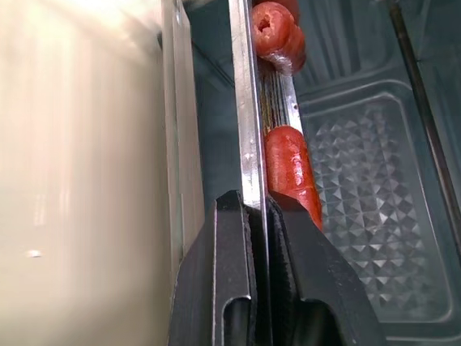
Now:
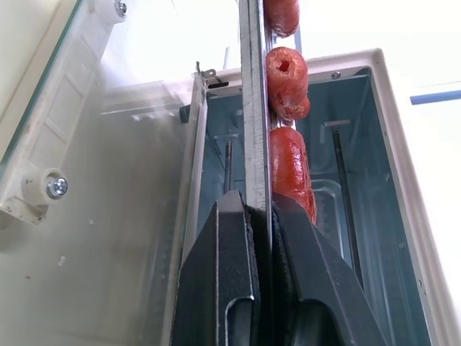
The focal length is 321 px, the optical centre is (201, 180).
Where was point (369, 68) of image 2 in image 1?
out of view
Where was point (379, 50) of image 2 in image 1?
out of view
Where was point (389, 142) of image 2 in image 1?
out of view
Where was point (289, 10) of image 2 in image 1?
out of view
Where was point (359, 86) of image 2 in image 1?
out of view
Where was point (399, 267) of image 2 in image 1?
out of view
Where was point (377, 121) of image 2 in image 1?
out of view
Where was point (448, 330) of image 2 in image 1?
out of view
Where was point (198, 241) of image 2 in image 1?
on the gripper
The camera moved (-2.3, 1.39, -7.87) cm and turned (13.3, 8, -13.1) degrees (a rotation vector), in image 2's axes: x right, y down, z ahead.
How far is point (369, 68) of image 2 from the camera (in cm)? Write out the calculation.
Match in image 1: out of view, so can't triangulate
Depth by eye ~ 24.2 cm
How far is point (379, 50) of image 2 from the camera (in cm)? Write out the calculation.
Match in image 1: out of view, so can't triangulate
Depth by eye ~ 23.7 cm
